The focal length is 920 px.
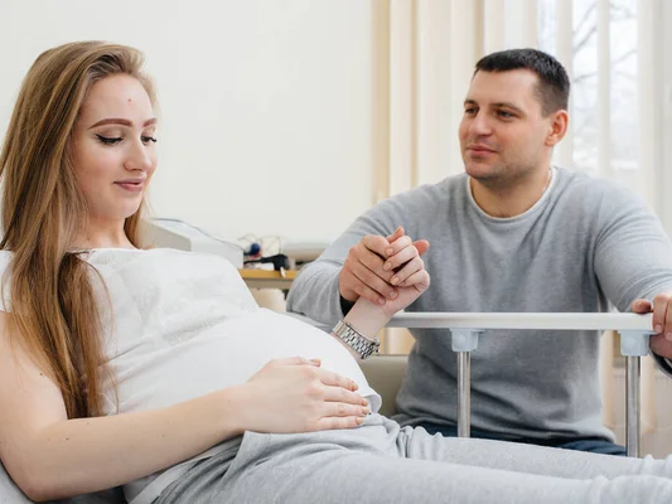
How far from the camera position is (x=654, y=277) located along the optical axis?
1.55 meters

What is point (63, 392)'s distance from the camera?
108 centimetres

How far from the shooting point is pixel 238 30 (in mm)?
3142

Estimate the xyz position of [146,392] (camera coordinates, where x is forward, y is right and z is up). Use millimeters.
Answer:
(1090, -223, -166)

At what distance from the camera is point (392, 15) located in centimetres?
344

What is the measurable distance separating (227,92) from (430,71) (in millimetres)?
803

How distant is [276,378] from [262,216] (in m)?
2.16

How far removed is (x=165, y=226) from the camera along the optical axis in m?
2.42

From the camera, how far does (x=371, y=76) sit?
350 cm

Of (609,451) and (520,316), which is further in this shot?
(609,451)

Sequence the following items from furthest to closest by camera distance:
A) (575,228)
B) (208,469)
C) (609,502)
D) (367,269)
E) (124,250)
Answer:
1. (575,228)
2. (367,269)
3. (124,250)
4. (208,469)
5. (609,502)

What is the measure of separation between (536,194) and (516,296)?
0.79ft

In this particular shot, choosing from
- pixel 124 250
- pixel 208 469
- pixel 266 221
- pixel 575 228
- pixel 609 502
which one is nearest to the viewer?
pixel 609 502

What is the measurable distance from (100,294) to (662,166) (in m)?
2.46

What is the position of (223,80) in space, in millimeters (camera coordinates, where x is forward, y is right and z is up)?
(3093, -376, 577)

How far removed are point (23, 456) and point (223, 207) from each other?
83.5 inches

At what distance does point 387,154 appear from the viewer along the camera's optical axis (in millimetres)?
3502

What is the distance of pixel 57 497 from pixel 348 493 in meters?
0.34

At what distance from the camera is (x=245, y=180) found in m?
3.15

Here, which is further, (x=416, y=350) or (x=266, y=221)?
(x=266, y=221)

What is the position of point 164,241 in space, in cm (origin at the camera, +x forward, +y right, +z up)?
(231, -43, 3)

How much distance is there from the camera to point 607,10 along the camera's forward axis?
10.3ft
